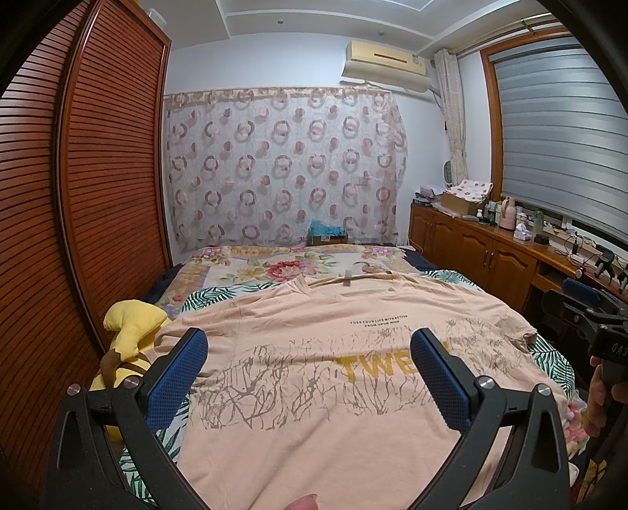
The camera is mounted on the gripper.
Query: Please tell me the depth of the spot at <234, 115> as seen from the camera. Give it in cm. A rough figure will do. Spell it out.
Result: One hundred sixty-eight centimetres.
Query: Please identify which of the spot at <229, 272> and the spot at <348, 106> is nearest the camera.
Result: The spot at <229, 272>.
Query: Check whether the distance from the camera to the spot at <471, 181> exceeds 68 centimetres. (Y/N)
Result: Y.
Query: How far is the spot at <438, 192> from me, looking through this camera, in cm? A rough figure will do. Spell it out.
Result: One hundred eighty centimetres.
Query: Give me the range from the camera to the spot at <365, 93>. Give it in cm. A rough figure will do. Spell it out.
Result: One hundred seventy centimetres.
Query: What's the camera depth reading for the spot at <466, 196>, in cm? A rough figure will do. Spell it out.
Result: One hundred fifty-three centimetres.
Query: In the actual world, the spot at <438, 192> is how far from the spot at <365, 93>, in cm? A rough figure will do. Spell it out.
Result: One hundred eight centimetres.
